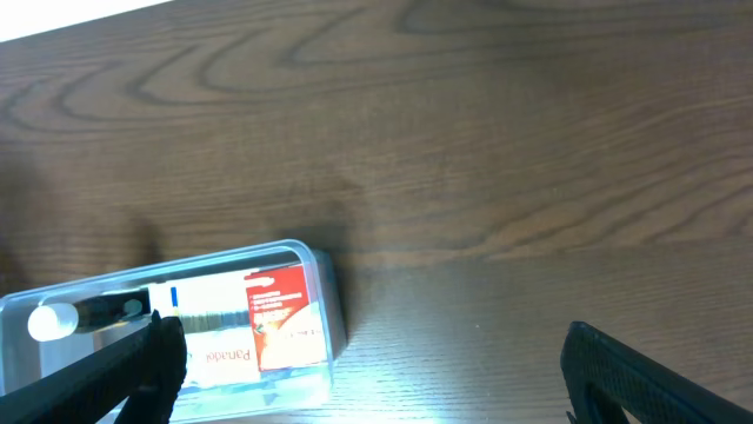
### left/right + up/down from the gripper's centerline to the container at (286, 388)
8.1 cm left / 22.2 cm down.

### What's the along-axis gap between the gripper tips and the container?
Around 17.7 cm.

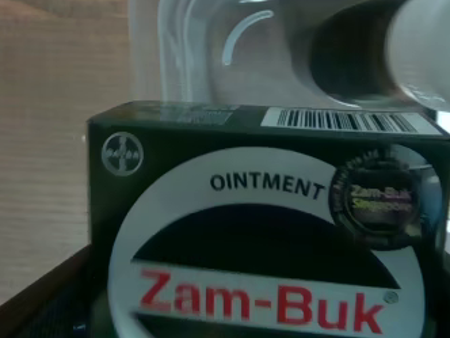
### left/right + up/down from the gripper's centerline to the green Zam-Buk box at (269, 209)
0.4 cm right / 2.6 cm up.

